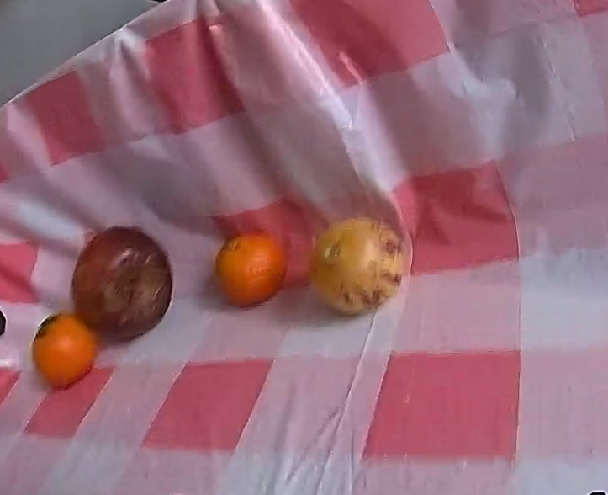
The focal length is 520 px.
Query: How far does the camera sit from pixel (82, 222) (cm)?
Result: I'd say 34.5 centimetres.
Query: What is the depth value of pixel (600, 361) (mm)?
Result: Somewhere near 174 millimetres.
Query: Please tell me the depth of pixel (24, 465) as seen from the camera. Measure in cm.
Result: Roughly 25.0 centimetres.
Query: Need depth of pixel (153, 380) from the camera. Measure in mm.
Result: Around 270 millimetres.
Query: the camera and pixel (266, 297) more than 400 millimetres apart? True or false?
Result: false
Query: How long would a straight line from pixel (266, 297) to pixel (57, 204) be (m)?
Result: My estimate is 0.178 metres.
